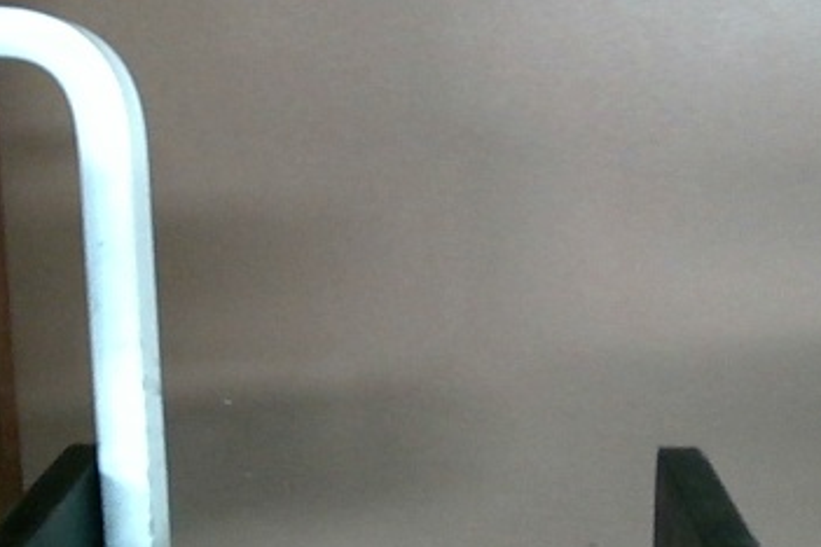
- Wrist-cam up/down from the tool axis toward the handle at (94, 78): up
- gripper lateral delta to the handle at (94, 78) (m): left: 0.04
